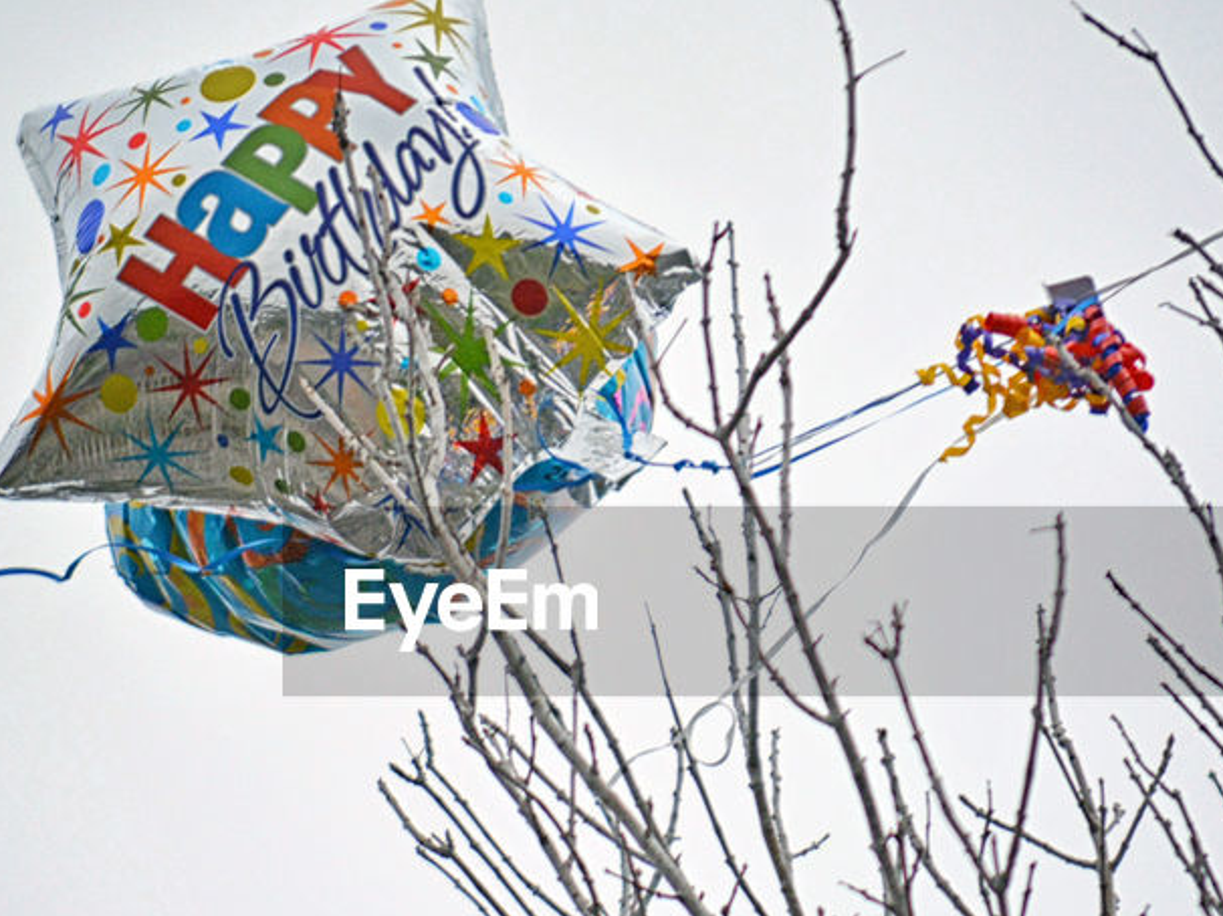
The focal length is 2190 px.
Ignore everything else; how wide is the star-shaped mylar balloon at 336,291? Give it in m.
About 0.408m
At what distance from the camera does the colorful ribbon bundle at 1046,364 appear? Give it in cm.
About 134.3cm
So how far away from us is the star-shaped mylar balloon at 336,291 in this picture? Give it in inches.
About 54.9in
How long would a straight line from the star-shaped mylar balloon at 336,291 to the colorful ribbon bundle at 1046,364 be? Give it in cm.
About 45.0cm
